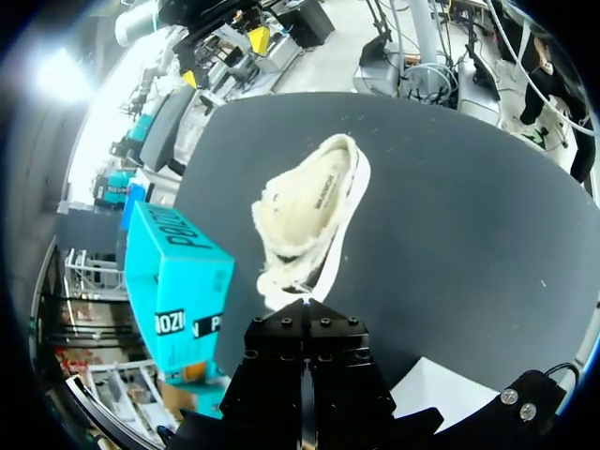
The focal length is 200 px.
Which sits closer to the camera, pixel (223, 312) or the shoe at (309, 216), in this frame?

the shoe at (309, 216)

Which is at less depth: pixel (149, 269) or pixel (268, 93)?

pixel (149, 269)

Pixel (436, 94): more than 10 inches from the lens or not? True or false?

true

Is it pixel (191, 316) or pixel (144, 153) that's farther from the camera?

pixel (144, 153)

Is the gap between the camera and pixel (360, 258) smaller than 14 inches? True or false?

true

